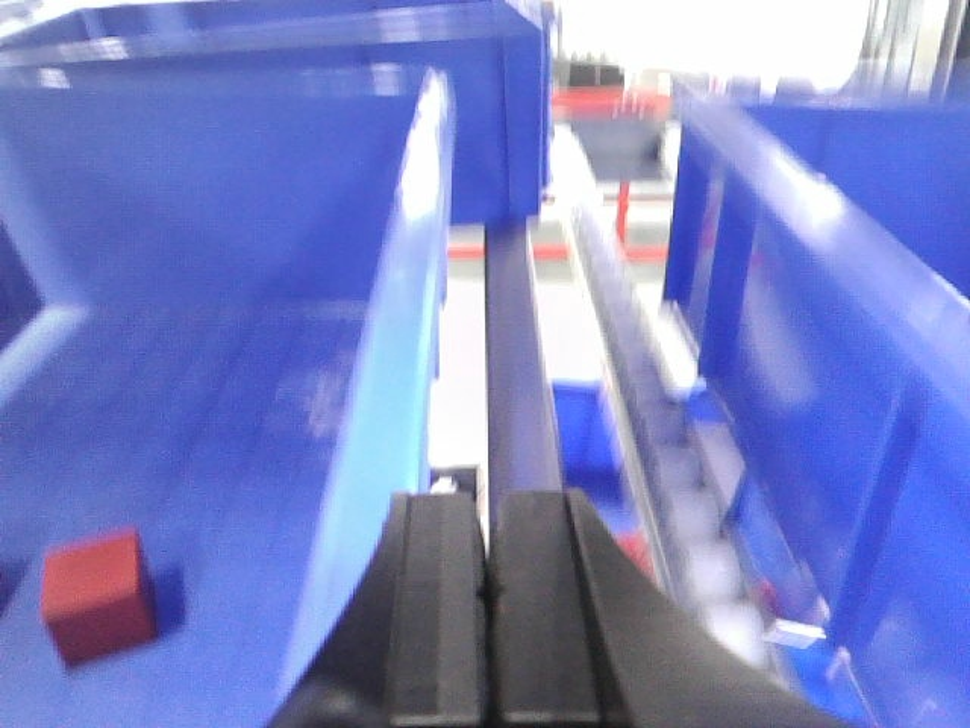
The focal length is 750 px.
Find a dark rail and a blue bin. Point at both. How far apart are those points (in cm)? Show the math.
Dark rail: pixel (516, 366), depth ≈ 45.9 cm
Blue bin: pixel (199, 411), depth ≈ 45.2 cm
Gap across the image ≈ 19.3 cm
Depth gap = 45.9 - 45.2 = 0.7 cm
Total distance = √(gap across the image² + depth gap²) = √(19.3² + 0.7²) = 19.3 cm
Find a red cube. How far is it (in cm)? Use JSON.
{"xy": [99, 596], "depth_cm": 29.3}
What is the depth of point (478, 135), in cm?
60.1
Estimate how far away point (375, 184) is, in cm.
51.8
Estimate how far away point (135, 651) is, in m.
0.309
